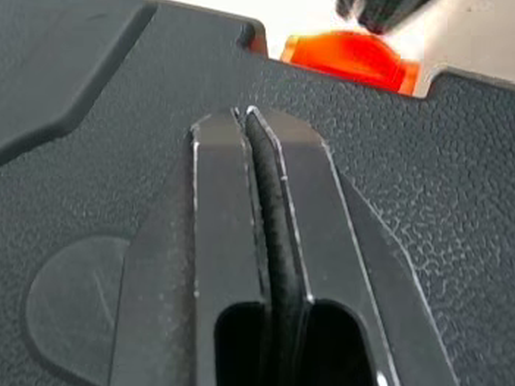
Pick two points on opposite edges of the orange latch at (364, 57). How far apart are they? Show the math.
True size ~ 3.1 cm
Edges: (289, 37), (419, 73)
Size in the image = sqrt((419 - 289)**2 + (73 - 37)**2) = 135 px
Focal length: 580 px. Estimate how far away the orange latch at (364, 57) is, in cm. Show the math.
Depth = focal length * true size / size in the image = 580 * 3.1 / 135 = 13.3 cm
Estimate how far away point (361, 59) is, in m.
0.13
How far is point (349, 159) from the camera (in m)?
0.11
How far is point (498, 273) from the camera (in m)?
0.10
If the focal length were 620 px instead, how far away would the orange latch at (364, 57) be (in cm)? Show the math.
Depth = focal length * true size / size in the image = 620 * 3.1 / 135 = 14.2 cm
